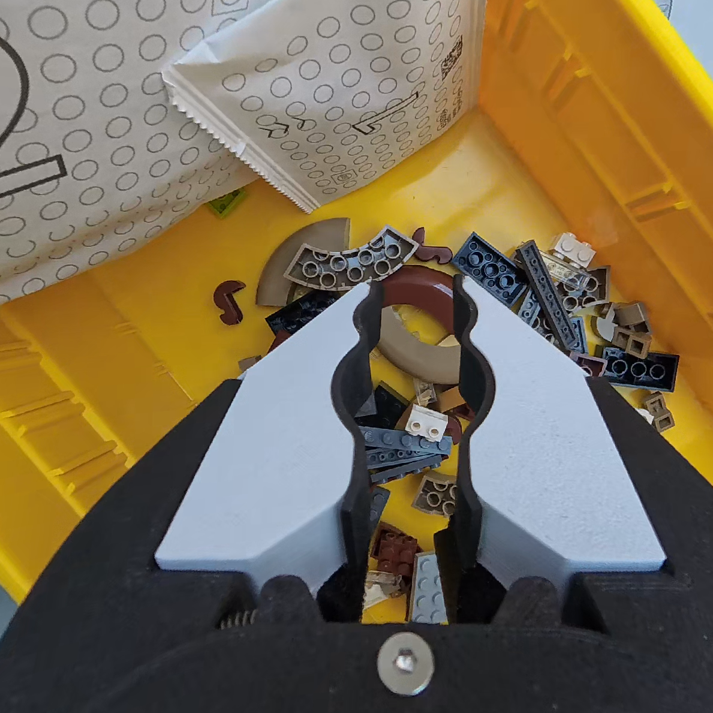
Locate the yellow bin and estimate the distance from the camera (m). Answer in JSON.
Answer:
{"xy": [623, 126], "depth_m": 0.122}

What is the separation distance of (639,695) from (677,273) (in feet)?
0.473

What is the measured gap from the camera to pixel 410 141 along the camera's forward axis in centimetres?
18.0

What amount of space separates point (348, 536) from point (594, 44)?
0.129 meters

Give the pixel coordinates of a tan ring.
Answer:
(424, 360)

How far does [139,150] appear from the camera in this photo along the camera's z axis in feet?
0.399

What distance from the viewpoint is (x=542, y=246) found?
199 millimetres

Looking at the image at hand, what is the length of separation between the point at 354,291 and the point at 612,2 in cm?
9.0

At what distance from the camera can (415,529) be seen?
0.229 m

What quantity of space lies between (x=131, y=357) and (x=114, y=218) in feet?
0.323

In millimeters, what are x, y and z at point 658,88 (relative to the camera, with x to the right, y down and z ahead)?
(74, -65, 104)

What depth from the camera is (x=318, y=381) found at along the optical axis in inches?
3.80

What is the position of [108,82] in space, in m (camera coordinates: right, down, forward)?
(-0.048, -0.055, 0.100)

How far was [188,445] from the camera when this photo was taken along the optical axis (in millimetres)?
87

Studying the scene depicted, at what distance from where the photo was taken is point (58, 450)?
0.566 feet

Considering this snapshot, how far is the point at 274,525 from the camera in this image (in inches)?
2.83
